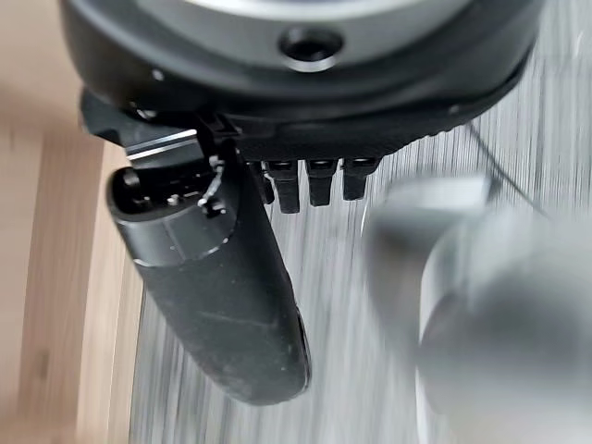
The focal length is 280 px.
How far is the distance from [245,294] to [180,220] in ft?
0.087

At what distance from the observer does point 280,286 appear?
3.28 inches

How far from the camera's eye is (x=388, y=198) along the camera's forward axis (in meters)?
0.348

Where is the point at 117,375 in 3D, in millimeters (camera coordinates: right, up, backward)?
(-303, -243, -469)

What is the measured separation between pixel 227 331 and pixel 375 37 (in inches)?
3.00

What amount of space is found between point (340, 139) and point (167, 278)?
5.2cm

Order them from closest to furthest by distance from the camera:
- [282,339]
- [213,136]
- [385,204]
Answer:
[213,136] → [282,339] → [385,204]

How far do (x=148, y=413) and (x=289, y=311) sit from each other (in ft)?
1.865

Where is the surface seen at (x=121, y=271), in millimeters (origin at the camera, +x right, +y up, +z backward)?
(-288, -66, -459)

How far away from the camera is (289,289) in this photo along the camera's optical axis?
92 millimetres

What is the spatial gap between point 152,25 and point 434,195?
0.344m

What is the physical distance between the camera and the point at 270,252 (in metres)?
0.080

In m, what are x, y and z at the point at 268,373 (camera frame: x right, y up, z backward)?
(-0.009, -0.048, -0.094)

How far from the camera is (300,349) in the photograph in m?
0.097

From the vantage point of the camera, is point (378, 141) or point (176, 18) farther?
point (378, 141)

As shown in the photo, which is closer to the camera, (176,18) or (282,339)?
(176,18)

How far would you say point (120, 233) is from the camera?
0.061 m

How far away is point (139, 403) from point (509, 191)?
656mm

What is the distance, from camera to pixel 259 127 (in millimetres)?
55

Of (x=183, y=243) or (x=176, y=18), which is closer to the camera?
(x=176, y=18)

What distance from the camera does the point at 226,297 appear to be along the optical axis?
0.073 m

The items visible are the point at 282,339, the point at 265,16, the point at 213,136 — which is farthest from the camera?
the point at 282,339

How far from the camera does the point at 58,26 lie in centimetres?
24.9
